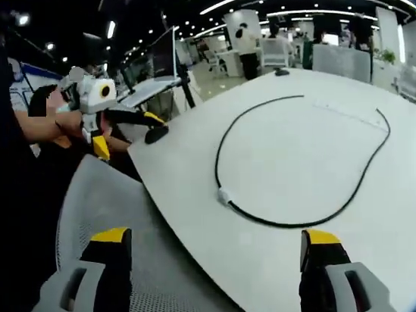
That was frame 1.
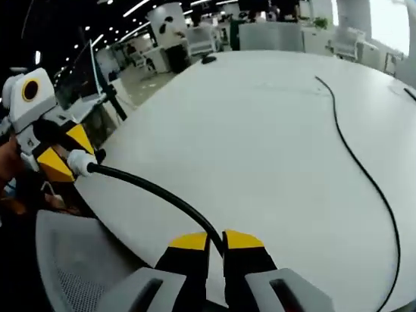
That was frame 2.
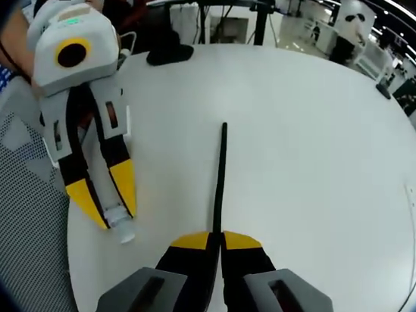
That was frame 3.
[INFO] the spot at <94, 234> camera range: 12.0 centimetres
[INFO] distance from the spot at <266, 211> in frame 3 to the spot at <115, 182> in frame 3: 13.6 centimetres
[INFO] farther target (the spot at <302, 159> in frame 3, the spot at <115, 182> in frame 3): the spot at <302, 159> in frame 3
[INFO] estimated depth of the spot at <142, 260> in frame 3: 11.3 centimetres
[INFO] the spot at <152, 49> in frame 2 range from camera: 338.9 centimetres
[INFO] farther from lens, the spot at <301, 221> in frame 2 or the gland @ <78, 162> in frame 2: the spot at <301, 221> in frame 2
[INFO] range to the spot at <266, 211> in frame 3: 13.8 centimetres
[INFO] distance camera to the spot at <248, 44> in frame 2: 91.5 centimetres
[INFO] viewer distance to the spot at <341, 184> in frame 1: 22.2 centimetres
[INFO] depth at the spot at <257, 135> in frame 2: 34.9 centimetres
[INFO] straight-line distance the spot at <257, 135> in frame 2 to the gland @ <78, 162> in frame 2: 33.4 centimetres
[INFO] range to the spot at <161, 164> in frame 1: 42.7 centimetres
